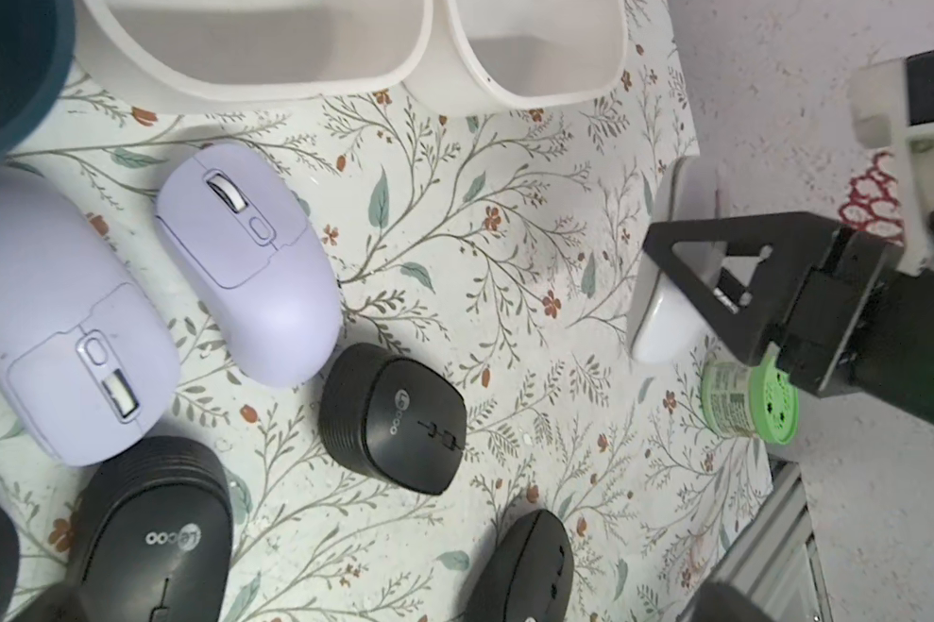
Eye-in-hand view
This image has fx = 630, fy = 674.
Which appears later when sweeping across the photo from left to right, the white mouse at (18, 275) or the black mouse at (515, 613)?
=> the black mouse
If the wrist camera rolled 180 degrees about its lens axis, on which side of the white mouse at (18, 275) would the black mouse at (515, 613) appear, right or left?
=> left
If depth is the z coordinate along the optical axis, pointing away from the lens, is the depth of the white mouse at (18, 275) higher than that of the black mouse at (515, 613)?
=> no
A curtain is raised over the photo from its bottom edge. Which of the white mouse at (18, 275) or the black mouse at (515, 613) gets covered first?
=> the black mouse
